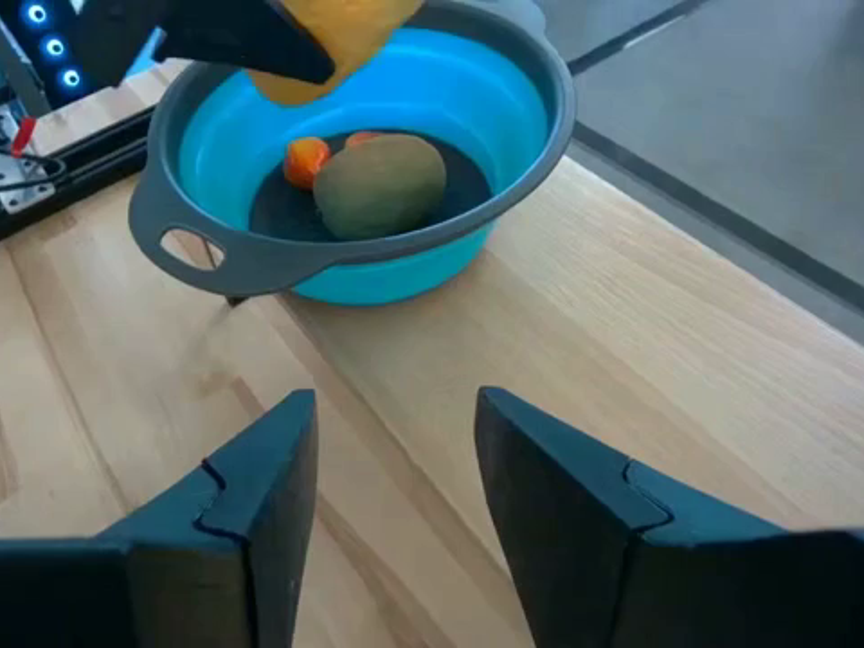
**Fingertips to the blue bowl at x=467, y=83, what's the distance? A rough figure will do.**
27 centimetres

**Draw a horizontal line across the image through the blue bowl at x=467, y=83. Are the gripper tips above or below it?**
below

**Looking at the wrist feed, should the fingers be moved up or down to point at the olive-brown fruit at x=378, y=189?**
up

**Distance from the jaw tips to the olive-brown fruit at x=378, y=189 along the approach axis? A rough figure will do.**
20 centimetres

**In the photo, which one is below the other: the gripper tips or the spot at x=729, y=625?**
the spot at x=729, y=625

